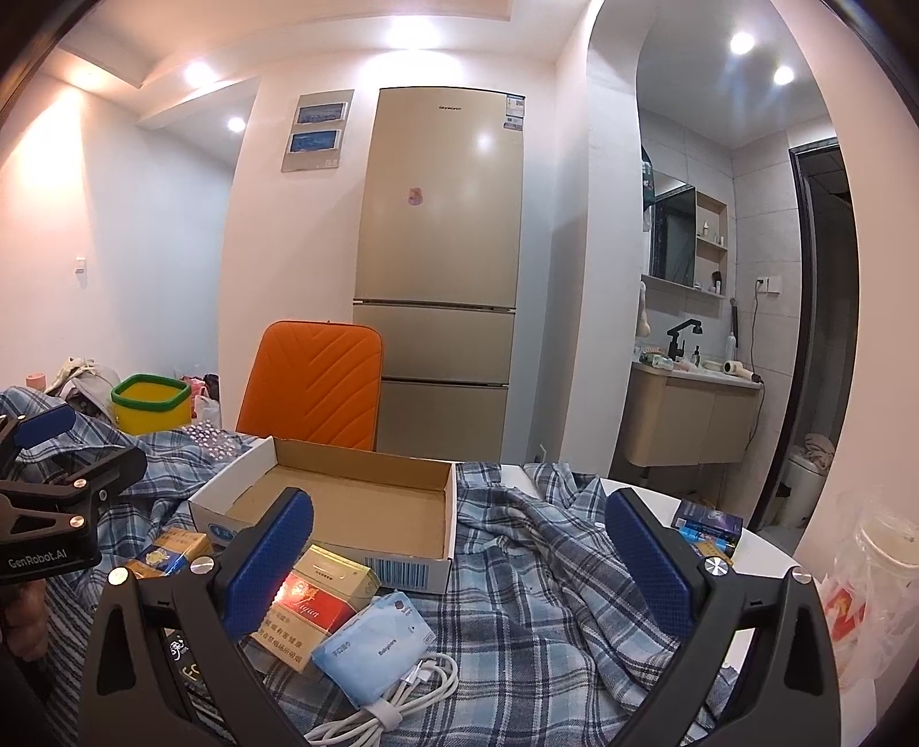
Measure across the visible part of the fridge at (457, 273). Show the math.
Real size ~ 50.8 cm
Opposite edges: (356, 266), (517, 278)
Size in pixels = sqrt((517 - 356)**2 + (278 - 266)**2) = 161 px
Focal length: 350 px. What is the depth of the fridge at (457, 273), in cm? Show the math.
Distance = focal length * real size / size in pixels = 350 * 50.8 / 161 = 110.4 cm
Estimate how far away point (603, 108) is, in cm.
98.6
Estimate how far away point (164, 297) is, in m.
2.167
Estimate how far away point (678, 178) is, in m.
1.437
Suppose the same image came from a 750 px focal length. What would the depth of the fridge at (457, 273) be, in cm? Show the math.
Distance = focal length * real size / size in pixels = 750 * 50.8 / 161 = 236.6 cm
